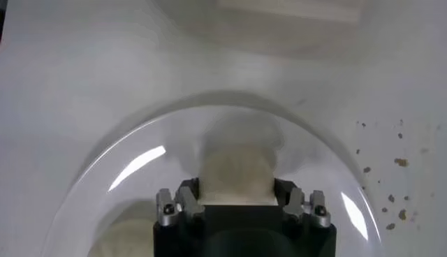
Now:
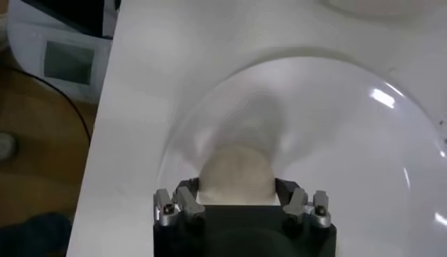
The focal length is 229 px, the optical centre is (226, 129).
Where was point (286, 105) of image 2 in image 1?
[189, 157]
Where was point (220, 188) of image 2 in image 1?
moved
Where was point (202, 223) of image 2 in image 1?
on the gripper
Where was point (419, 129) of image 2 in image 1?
[333, 163]
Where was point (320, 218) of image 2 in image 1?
on the gripper
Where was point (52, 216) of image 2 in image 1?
out of view
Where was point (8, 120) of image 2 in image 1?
out of view
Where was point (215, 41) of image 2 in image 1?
[107, 96]
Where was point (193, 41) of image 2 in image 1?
[82, 99]
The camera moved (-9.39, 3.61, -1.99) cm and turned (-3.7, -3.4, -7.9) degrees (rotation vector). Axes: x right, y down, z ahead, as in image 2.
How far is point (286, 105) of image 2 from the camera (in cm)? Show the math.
In image 1: (189, 157)
Lens distortion: small
With the camera's turn undone = (189, 157) rotated by (3.7, 3.4, 7.9) degrees = (201, 138)
Parallax in x = 201 - 286 = -85 px
Pixels from centre = 201 - 226 = -25 px
Depth = (focal length * move right - pixels from centre * move ahead) / parallax = (229 * (-9.39) - (-25) * (-1.99)) / (-85) = (-2150.31 - 49.75) / (-85) = -2200.06 / (-85) = 25.9 cm
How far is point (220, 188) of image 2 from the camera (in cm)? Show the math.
In image 1: it moved, so can't triangulate
Estimated depth ≈ 22.6 cm
